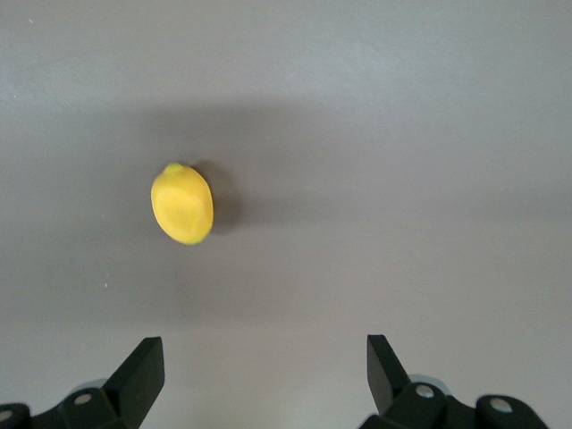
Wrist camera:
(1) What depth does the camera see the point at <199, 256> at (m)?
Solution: 0.440
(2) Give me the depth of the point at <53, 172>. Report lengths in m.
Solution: 0.409
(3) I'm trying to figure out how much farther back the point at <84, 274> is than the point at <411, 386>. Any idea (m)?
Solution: 0.345
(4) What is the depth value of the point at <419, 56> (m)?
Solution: 0.356
